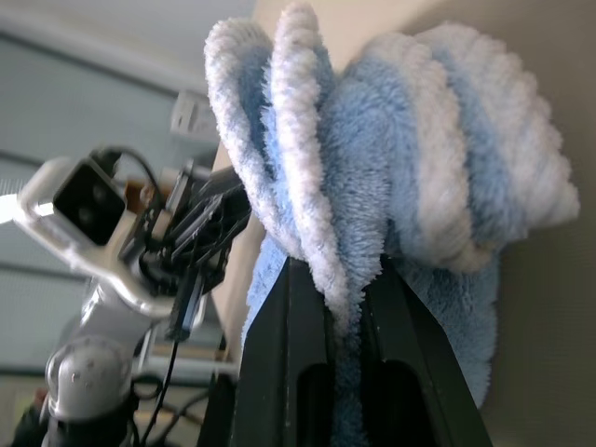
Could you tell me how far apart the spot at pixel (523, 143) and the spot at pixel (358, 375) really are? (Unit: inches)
about 1.9 in
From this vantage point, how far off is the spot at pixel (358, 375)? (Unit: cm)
about 6.6 cm
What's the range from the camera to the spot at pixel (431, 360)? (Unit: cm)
about 6.0 cm
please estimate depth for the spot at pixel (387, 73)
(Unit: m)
about 0.071 m
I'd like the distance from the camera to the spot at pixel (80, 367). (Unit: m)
about 0.256 m
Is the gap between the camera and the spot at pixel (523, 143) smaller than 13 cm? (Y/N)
Y
